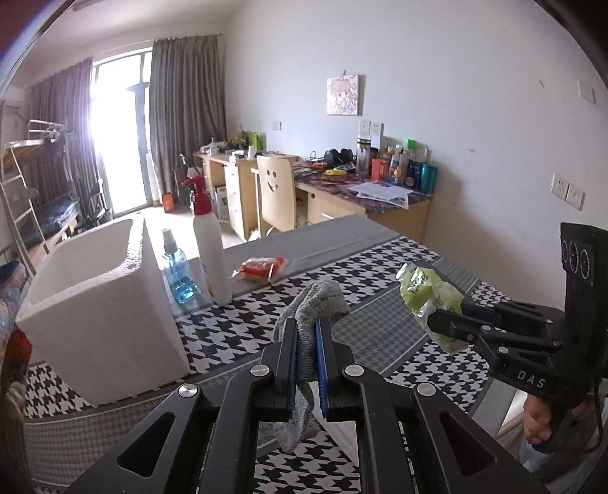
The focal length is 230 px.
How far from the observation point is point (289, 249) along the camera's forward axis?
513 millimetres

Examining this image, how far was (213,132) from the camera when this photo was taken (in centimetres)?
303.1

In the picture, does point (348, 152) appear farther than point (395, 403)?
Yes

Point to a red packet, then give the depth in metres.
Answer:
[260, 266], 0.412 metres

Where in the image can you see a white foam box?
(99, 304)

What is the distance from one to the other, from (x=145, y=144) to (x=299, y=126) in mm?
2607

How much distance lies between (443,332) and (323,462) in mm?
169

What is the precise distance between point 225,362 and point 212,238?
166 millimetres

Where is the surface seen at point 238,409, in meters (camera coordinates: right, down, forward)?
(-0.021, 0.045, 0.060)

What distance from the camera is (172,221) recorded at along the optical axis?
8.405 feet

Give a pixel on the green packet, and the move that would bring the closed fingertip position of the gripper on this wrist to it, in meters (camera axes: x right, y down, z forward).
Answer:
(427, 296), offset (0.098, -0.009, 0.039)

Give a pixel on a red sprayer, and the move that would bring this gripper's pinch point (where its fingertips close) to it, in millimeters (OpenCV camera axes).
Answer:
(209, 247), offset (-133, -58, 173)

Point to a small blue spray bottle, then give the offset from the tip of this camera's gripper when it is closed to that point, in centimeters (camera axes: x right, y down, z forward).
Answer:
(176, 274), offset (-20.7, -2.0, 20.4)

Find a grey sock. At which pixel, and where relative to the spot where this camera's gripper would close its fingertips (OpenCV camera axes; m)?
[317, 300], offset (0.007, -0.014, 0.005)

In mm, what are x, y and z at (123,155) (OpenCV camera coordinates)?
(-2751, -1648, 2443)

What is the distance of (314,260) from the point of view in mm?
478

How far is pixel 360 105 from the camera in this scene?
3.996 feet

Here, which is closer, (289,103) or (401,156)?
(401,156)

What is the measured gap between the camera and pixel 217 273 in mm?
325

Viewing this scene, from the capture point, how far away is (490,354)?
105mm

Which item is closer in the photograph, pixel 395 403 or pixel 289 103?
pixel 395 403

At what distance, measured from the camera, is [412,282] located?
0.594 ft

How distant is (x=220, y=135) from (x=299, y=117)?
205.0 cm
